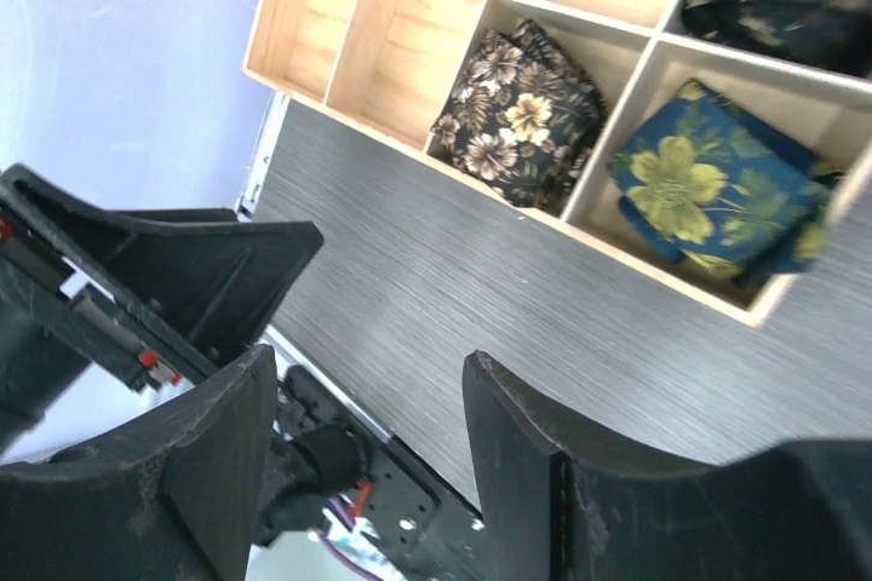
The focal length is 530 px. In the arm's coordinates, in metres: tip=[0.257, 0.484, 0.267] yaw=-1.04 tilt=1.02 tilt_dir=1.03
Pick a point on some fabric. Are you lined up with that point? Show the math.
Fabric: at (726, 187)
Where the gripper would land if lowered straight down: (607, 315)
Gap right in the picture ≈ 0.071 m
Gap up in the picture ≈ 0.066 m
Picture right, in the arm's axes = (cos(yaw), sin(yaw)) = (cos(-1.04), sin(-1.04)) = (0.506, -0.862)
Picture up, in the arm's axes = (-sin(yaw), cos(yaw)) = (0.862, 0.506)
Move = gap right · picture right + gap up · picture up = 0.071 · (0.506, -0.862) + 0.066 · (0.862, 0.506) = (0.093, -0.028) m
Target = tip + move = (0.257, 0.484) + (0.093, -0.028) = (0.350, 0.456) m
Length of the move = √(0.093² + (-0.028)²) = 0.097 m
Lined up (within 0.02 m)? 0.097 ≥ 0.02, so no
